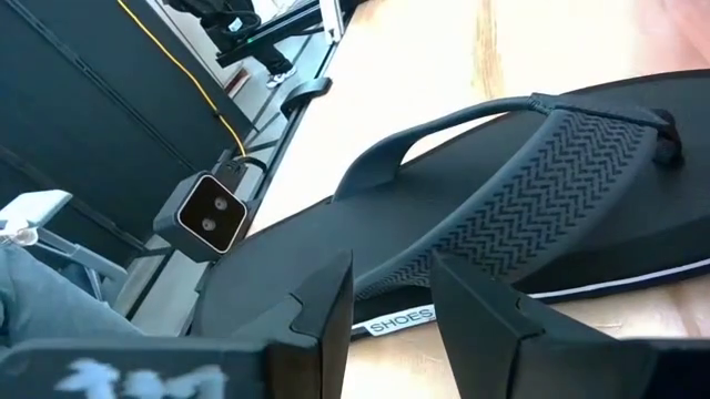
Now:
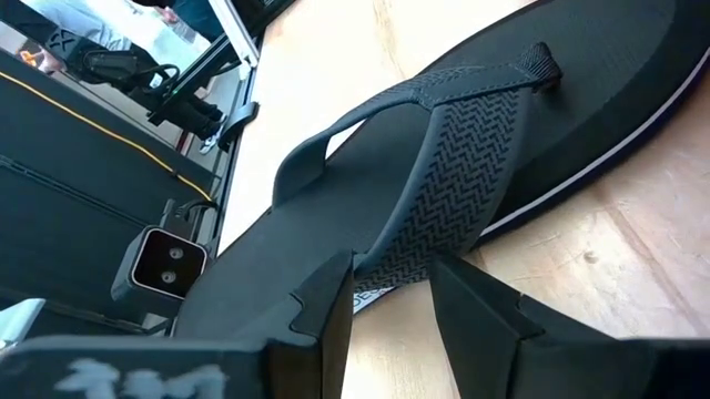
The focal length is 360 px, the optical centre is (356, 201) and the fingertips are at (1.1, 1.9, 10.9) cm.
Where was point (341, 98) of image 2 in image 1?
[417, 108]
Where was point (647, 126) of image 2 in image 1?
out of view
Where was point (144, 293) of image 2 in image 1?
[184, 233]
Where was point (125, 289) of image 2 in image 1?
[168, 224]
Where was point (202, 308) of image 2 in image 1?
[229, 283]
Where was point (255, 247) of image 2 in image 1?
[302, 232]
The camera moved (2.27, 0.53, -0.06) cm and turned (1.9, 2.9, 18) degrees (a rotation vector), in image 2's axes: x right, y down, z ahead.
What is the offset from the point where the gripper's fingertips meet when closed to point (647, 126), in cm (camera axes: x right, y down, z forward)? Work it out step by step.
Match in image 1: out of view, so can't triangulate
Depth by eye ≈ 12.2 cm
Right of the camera ≈ 10.0 cm
Down from the camera ≈ -2.6 cm
From the fingertips = (right, down, depth) - fingertips = (10.0, -2.6, 12.2) - (1.1, 1.9, 10.9) = (8.9, -4.5, 1.3) cm
Between the fingers? no
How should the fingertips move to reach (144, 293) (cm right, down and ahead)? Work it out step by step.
Match in image 1: (184, 233)
Lens distortion: small
Corrected for the turn = (184, 233) rotated by (-1.9, -2.9, -18) degrees = (181, 302)
Shift in x = 181 - 144 = 37 px
Pixels from centre = 181 - 356 = -175 px
Depth = (focal length · move right - pixels from centre · move ahead) / shift = (360 · 2.27 - (-175) · (-0.06)) / 37 = (817.2 - 10.5) / 37 = 806.7 / 37 = 21.8 cm
Right of the camera ≈ -13.0 cm
Down from the camera ≈ 5.6 cm
From the fingertips = (right, down, depth) - fingertips = (-13.0, 5.6, 21.8) - (1.1, 1.9, 10.9) = (-14.1, 3.7, 10.9) cm
Between the fingers? no
